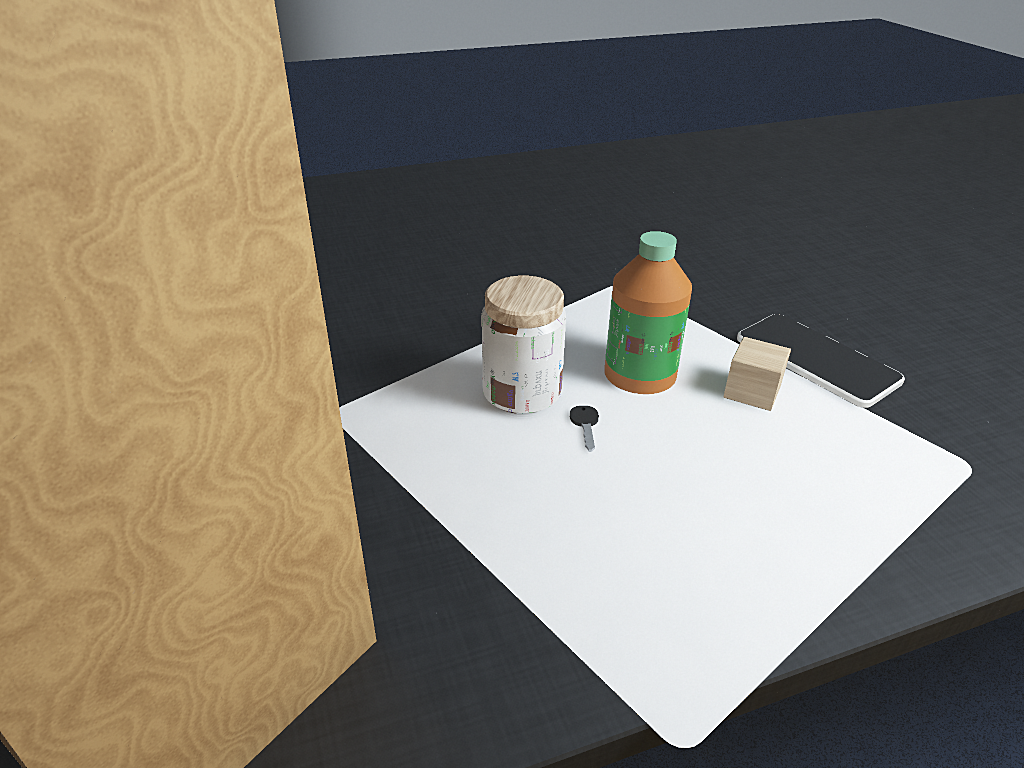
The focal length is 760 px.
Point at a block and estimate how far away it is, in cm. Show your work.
Pixel: (756, 373)
Endpoints: (747, 404), (765, 342)
Size in the image = √((765 − 747)² + (404 − 342)²) = 65 px
Physical size ≈ 5.8 cm
Distance = focal length × physical size ÷ size in the image = 760 × 5.8 ÷ 65 = 67.8 cm
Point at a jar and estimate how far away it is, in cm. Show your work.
Pixel: (523, 344)
Endpoints: (524, 276), (524, 413)
Size in the image = 413 − 276 = 137 px
Physical size ≈ 11.7 cm
Distance = focal length × physical size ÷ size in the image = 760 × 11.7 ÷ 137 = 64.9 cm
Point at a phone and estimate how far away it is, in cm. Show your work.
Pixel: (827, 361)
Endpoints: (751, 326), (887, 394)
Size in the image = √((887 − 751)² + (394 − 326)²) = 152 px
Physical size ≈ 14.4 cm
Distance = focal length × physical size ÷ size in the image = 760 × 14.4 ÷ 152 = 72.0 cm
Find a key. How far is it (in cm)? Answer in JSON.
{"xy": [585, 421], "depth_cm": 64.9}
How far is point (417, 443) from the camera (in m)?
0.629
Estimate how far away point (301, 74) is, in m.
4.266
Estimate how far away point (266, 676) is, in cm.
39.8
